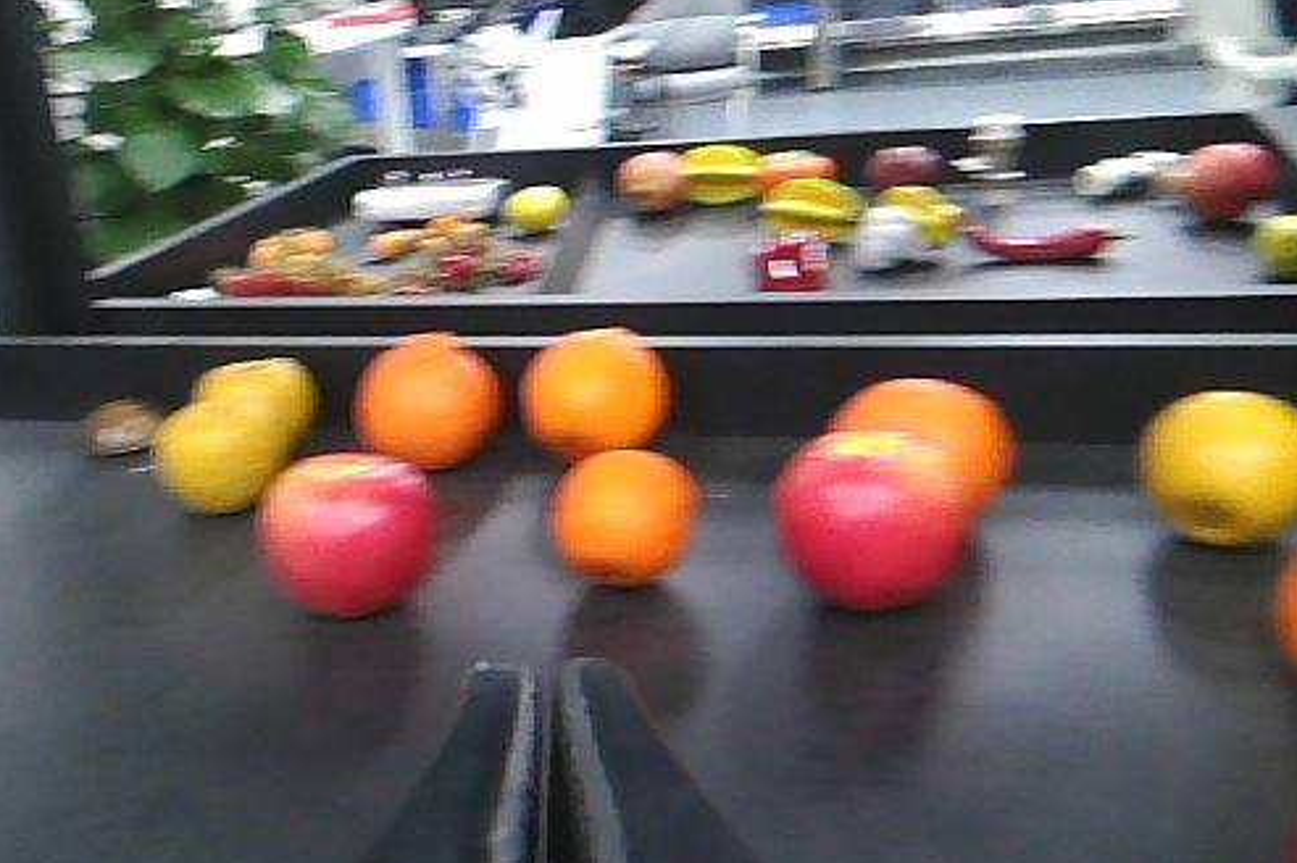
I'm wondering whether the apple @ 345,522 is less wide than 6 centimetres.
[A] Yes [B] No
Answer:
B
